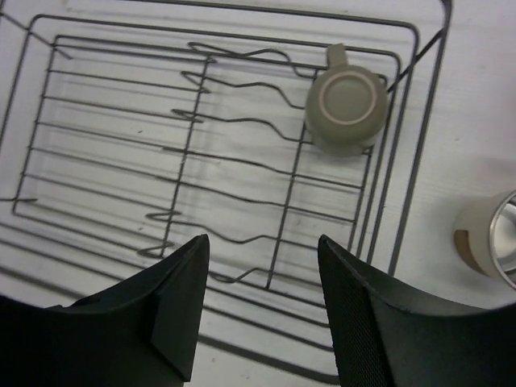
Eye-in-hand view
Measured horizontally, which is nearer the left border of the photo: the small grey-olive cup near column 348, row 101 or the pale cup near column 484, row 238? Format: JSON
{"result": "the small grey-olive cup"}
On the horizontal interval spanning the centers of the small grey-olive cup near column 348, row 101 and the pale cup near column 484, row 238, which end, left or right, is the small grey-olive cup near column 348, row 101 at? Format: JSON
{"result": "left"}
